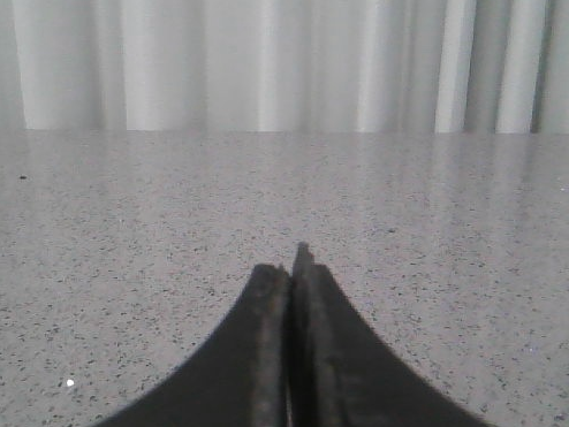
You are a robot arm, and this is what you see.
In this image, the depth of the spot at pixel <230, 198> is roughly 49.9 centimeters.
Relative to the camera, the spot at pixel <249, 399> sits at a depth of 7.0 centimeters.
The scene depth at the spot at pixel <150, 287> is 34.9 centimeters.
In camera coordinates, the spot at pixel <99, 97> has a depth of 74.7 centimeters.
The camera sees the spot at pixel <374, 260> at a depth of 38.5 centimeters.
The estimated depth of the spot at pixel <177, 286> from the camera is 35.0 centimeters.
